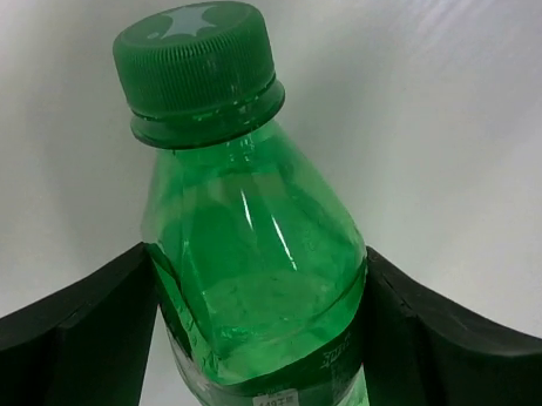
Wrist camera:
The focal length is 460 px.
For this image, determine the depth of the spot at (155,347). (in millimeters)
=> About 207 millimeters.
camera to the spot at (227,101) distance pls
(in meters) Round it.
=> About 0.09 meters.
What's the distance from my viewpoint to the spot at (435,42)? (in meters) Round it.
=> About 0.14 meters.
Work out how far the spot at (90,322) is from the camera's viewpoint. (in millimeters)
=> About 93 millimeters.
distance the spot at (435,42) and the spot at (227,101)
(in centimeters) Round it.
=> About 8 centimeters.
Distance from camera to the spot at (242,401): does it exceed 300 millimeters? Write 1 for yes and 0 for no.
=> 0
